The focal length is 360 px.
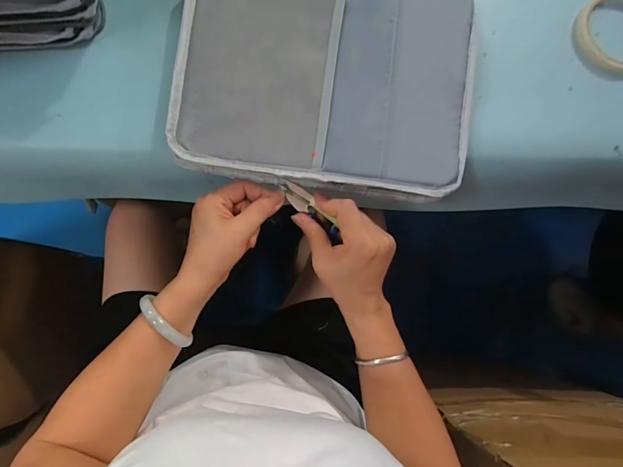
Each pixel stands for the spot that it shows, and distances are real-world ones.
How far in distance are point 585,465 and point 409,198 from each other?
1.259 feet

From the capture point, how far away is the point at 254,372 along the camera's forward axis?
1.367 feet

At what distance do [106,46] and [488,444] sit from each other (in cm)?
64.1

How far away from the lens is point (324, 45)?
36.6 cm

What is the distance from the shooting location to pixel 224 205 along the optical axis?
349 mm

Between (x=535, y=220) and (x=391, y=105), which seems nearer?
(x=391, y=105)

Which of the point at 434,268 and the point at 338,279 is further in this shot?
the point at 434,268

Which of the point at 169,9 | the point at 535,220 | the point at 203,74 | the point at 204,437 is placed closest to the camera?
the point at 204,437

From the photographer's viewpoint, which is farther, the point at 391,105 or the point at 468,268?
the point at 468,268

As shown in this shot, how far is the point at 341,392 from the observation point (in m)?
0.460

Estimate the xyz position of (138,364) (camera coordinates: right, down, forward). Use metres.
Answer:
(-0.163, 0.123, 0.316)

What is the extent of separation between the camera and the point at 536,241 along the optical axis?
3.244 feet

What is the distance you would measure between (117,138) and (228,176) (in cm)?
11.8

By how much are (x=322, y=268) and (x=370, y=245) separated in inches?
2.16

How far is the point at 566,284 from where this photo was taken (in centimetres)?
105.0

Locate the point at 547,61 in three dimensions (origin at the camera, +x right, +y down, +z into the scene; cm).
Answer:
(24.8, -18.2, 43.7)

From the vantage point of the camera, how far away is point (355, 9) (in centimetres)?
37.4

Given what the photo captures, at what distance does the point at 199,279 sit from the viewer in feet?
1.097

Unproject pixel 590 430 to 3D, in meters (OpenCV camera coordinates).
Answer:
(0.378, 0.274, 0.536)

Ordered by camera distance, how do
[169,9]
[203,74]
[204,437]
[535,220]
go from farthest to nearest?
[535,220], [169,9], [203,74], [204,437]

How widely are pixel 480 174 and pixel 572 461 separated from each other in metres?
0.362

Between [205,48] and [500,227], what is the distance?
37.65 inches

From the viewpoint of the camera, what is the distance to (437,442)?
37.1 cm
